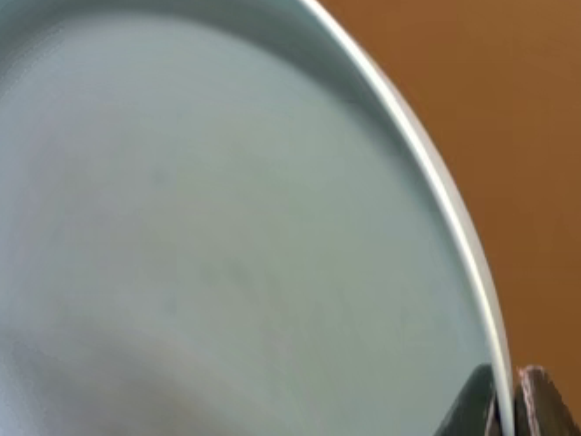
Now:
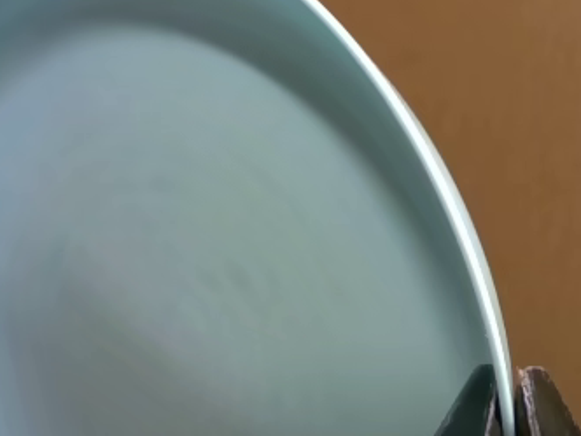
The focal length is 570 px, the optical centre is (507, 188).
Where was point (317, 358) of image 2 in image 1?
[353, 421]
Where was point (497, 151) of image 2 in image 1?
[572, 175]
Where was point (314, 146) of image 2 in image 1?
[308, 219]
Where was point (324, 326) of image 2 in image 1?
[352, 389]
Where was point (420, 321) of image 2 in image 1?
[433, 372]
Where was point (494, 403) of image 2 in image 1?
on the gripper
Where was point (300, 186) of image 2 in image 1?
[305, 258]
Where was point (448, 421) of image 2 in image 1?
on the gripper
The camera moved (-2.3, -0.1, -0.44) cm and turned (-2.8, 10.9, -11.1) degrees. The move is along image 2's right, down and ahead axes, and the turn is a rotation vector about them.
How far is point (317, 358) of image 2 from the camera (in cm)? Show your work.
Same point in image 1: (353, 421)
Lens distortion: small
With the camera's turn undone = (353, 421) rotated by (2.8, -10.9, 11.1) degrees = (190, 360)
Shift in x = 190 − 317 = -127 px
Pixels from centre = 190 − 507 = -317 px
Depth = (focal length × move right − pixels from centre × move ahead) / shift = (570 × (-2.3) − (-317) × (-0.44)) / (-127) = (-1311 − 139.48) / (-127) = -1450.48 / (-127) = 11.4 cm
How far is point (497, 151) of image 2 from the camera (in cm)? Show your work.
Same point in image 1: (572, 175)
Lens distortion: small
With the camera's turn undone = (572, 175) rotated by (2.8, -10.9, 11.1) degrees = (468, 150)
Shift in x = 468 − 497 = -29 px
Pixels from centre = 468 − 507 = -39 px
Depth = (focal length × move right − pixels from centre × move ahead) / shift = (570 × (-2.3) − (-39) × (-0.44)) / (-29) = (-1311 − 17.16) / (-29) = -1328.16 / (-29) = 45.8 cm
